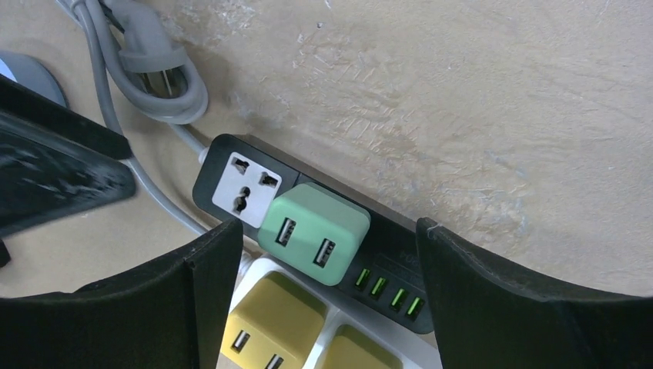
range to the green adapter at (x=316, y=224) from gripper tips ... 1.8 cm
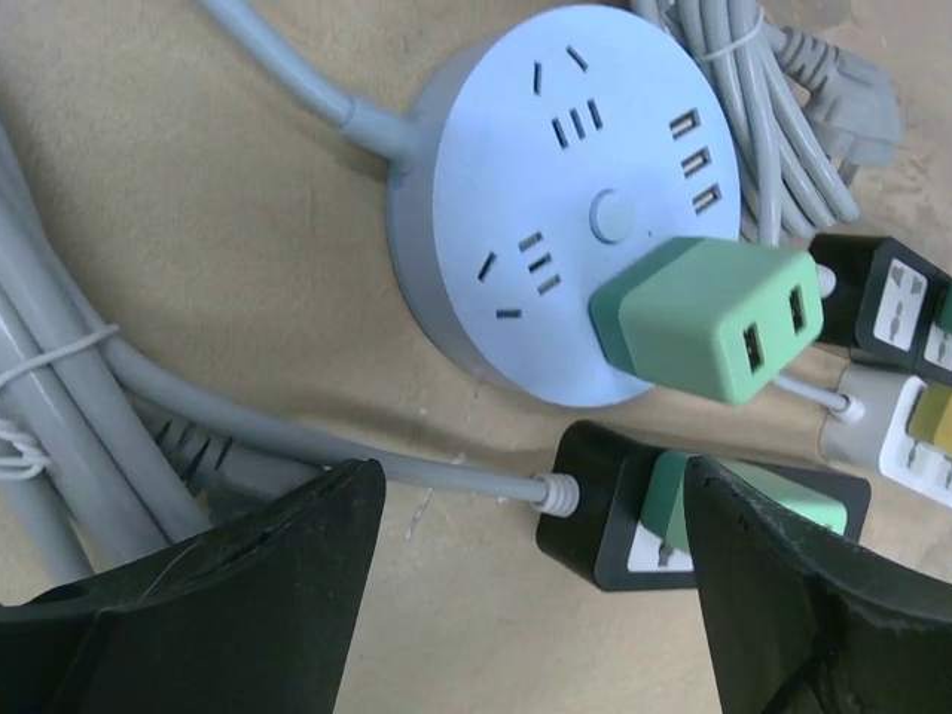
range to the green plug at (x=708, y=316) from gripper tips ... 5.4 cm
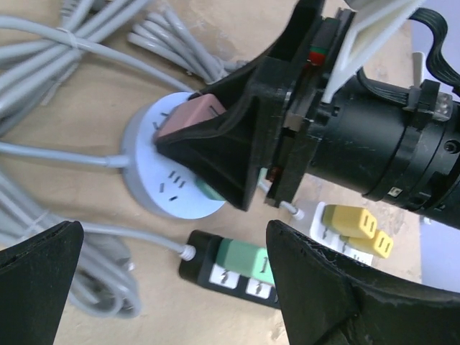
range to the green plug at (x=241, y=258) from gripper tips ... 12.3 cm
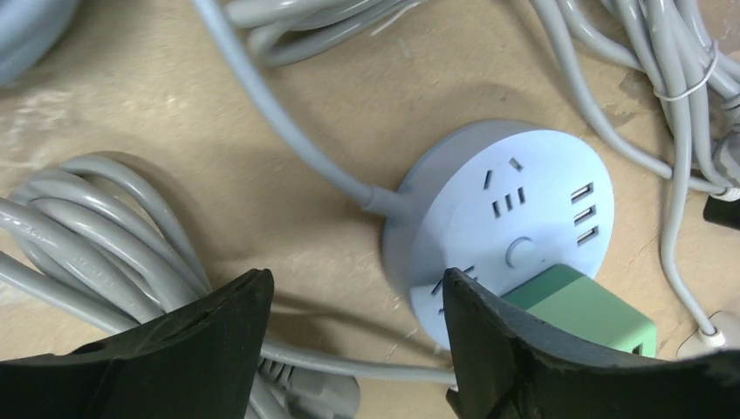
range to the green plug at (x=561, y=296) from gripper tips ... 8.7 cm
